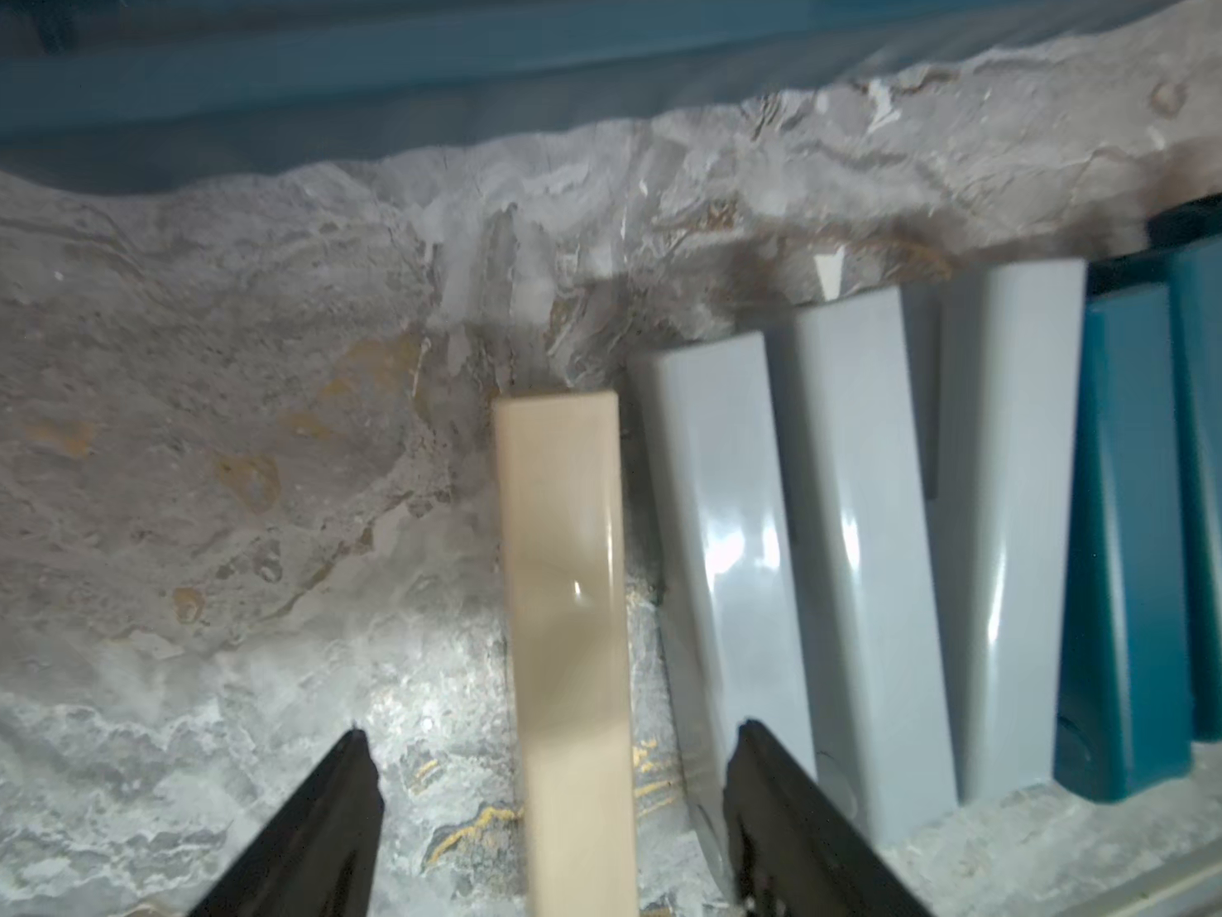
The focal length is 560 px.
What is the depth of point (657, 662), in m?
0.161
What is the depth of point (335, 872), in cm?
7.6
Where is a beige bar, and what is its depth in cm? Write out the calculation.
Pixel: (560, 484)
Edge pixels: (512, 659), (627, 654)
Size in pixels = √((627 - 512)² + (659 - 654)²) = 115 px
Real size ≈ 2.5 cm
Distance from the camera = focal length × real size / size in pixels = 560 × 2.5 / 115 = 12.2 cm
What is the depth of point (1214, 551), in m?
0.151
